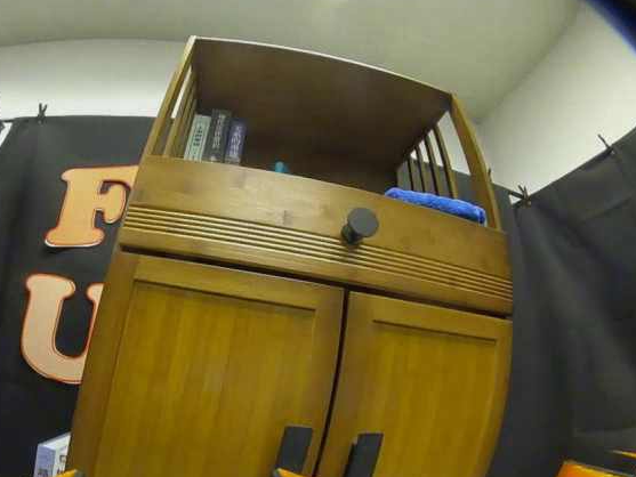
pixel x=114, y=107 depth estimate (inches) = 46
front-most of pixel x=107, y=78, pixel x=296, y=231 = pixel x=296, y=231
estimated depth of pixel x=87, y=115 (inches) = 41
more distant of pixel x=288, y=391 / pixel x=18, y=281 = pixel x=18, y=281
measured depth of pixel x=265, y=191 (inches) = 19
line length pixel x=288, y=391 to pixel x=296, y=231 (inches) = 8
